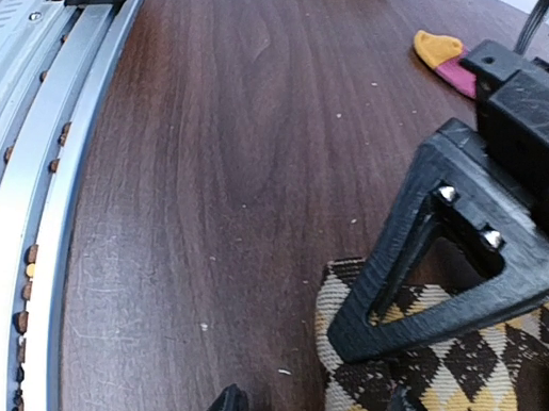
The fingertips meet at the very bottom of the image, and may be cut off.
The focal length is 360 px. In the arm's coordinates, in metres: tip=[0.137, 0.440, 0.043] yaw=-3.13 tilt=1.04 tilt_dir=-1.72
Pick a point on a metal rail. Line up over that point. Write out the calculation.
Metal rail: pixel (36, 84)
Spot straight below the gripper: (293, 408)
Gap right in the picture ≈ -0.160 m
Gap up in the picture ≈ 0.145 m
Picture right, in the arm's axes = (cos(yaw), sin(yaw)) = (cos(-3.13), sin(-3.13)) = (-1.000, -0.012)
Picture up, in the arm's axes = (-sin(yaw), cos(yaw)) = (0.012, -1.000)
Move = gap right * picture right + gap up * picture up = -0.160 * (-1.000, -0.012) + 0.145 * (0.012, -1.000) = (0.162, -0.143) m
Goal = tip + move = (0.137, 0.440) + (0.162, -0.143) = (0.299, 0.297) m
Distance to move = sqrt(0.162^2 + (-0.143)^2) = 0.216 m
Already lined up (within 0.02 m)? 0.216 >= 0.02, so no
